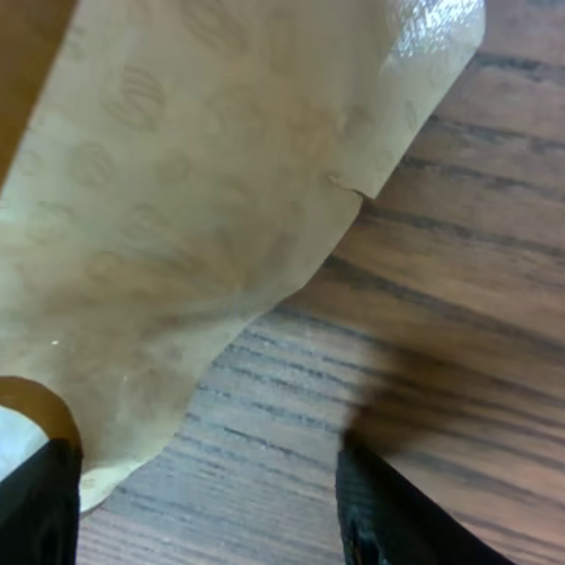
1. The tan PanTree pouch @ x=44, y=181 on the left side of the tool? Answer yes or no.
Yes.
